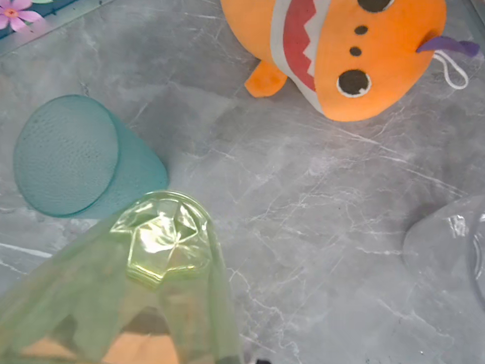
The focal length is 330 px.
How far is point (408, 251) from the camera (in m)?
0.288
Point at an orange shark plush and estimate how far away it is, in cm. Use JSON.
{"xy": [336, 21], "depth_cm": 23.3}
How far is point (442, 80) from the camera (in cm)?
30.4
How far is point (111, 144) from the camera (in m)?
0.222
